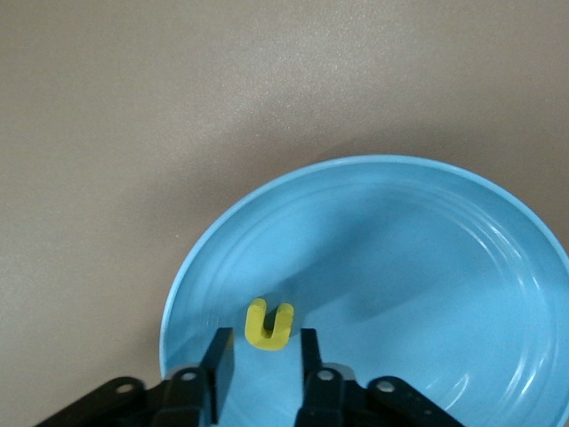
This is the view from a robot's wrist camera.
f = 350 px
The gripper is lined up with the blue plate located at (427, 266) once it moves 7.9 centimetres right and 3.8 centimetres up.
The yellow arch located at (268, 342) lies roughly 0.7 centimetres from the fingertips.
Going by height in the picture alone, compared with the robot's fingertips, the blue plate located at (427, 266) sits higher.
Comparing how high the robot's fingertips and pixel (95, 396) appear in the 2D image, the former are higher.
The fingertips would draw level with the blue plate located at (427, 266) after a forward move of 0.8 centimetres.
